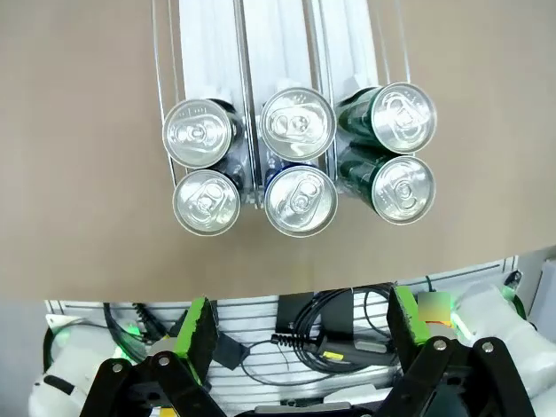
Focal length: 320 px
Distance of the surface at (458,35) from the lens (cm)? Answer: The surface at (458,35) appears at a camera distance of 32.1 centimeters.
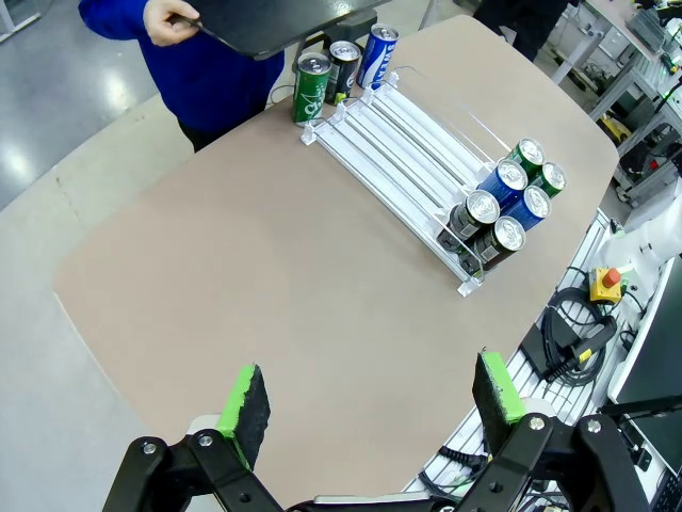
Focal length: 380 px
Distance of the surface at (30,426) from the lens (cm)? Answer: The surface at (30,426) appears at a camera distance of 105.9 centimeters.
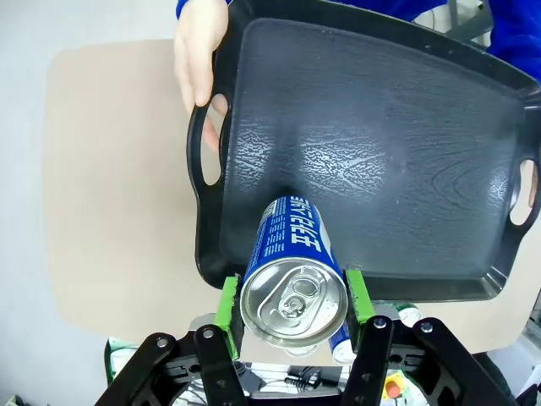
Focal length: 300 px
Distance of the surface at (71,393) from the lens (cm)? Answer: The surface at (71,393) appears at a camera distance of 161.1 centimeters.
